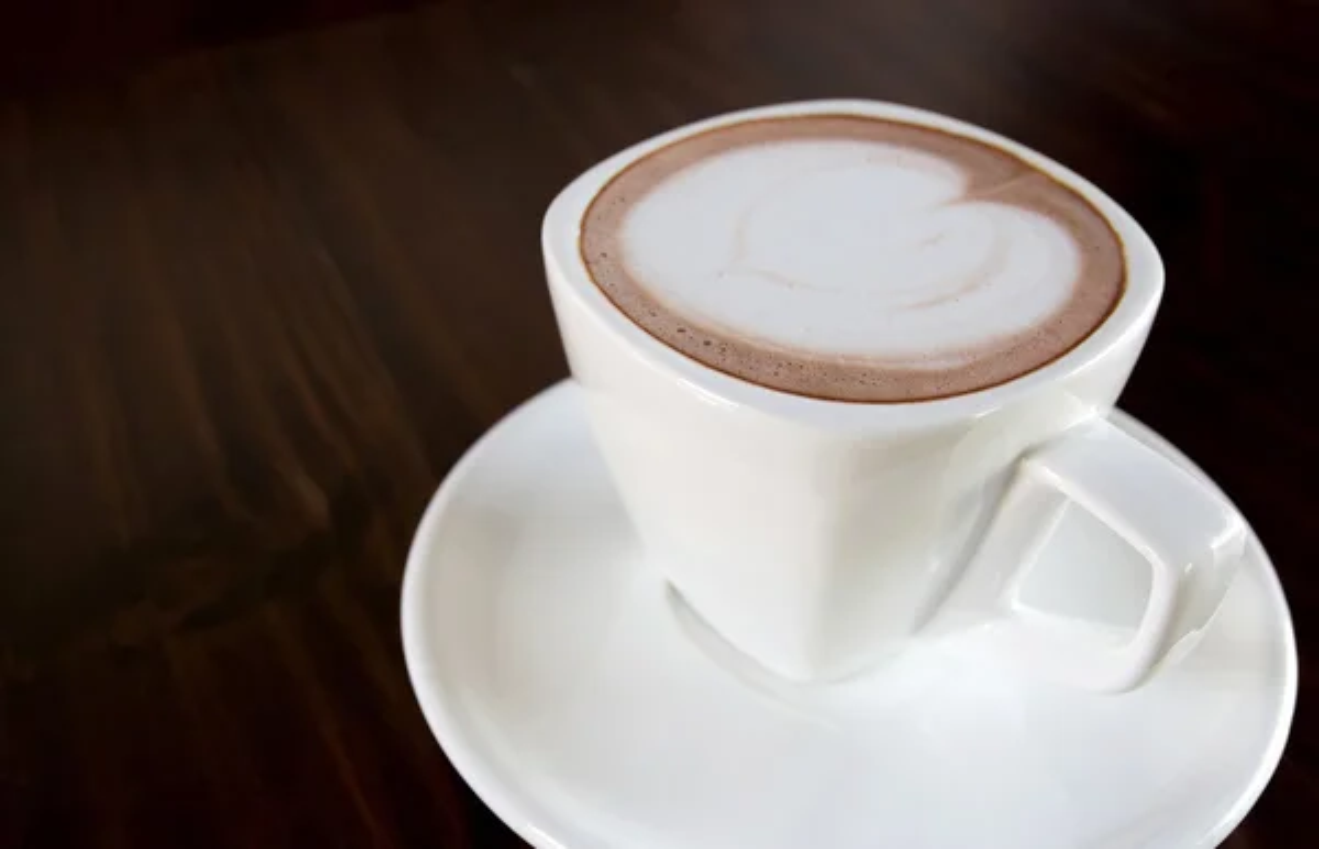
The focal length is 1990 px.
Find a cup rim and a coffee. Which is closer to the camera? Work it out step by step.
Cup rim: pixel (827, 408), depth ≈ 27.7 cm
Coffee: pixel (854, 256), depth ≈ 30.7 cm
Comparison: 27.7 < 30.7
Answer: cup rim
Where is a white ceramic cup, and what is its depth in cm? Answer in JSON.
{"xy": [893, 484], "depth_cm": 28.1}
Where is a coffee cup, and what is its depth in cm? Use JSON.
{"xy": [880, 392], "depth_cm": 28.1}
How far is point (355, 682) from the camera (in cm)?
32.2
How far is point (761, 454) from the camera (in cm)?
28.1
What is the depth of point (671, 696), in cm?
31.5
